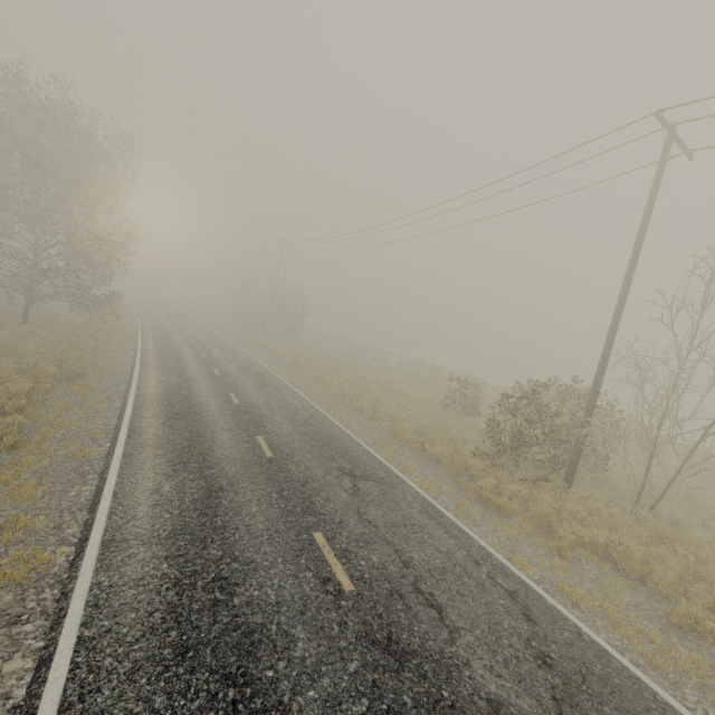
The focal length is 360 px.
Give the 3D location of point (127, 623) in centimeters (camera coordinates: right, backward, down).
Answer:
(-293, -457, 341)

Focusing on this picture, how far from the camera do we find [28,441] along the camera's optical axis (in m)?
8.97

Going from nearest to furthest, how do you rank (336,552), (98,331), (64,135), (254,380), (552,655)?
(552,655), (336,552), (254,380), (64,135), (98,331)

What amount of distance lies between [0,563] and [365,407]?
13.6 metres

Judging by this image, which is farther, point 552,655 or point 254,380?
point 254,380

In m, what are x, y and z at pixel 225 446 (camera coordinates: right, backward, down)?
(-3.76, -10.15, 2.52)

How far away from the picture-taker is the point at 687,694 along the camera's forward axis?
525cm

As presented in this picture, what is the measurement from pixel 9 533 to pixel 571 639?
915 centimetres

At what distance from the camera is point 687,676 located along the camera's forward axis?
18.3ft

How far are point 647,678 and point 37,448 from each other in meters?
12.7

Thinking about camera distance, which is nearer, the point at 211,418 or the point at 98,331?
the point at 211,418

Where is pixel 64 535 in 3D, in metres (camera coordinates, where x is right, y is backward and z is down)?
(-4.98, -6.07, 3.02)

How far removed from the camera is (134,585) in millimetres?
5141

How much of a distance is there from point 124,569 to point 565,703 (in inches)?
250

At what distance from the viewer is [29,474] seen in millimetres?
7652

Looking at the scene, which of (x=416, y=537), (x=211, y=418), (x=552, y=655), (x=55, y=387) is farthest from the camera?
(x=55, y=387)

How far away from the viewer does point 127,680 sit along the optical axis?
3.93 m

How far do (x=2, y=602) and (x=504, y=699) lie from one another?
6.60 meters

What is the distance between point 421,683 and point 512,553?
4459 mm

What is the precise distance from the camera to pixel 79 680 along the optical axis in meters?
3.87

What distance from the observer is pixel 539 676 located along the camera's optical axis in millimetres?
4832

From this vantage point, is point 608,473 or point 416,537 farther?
point 608,473
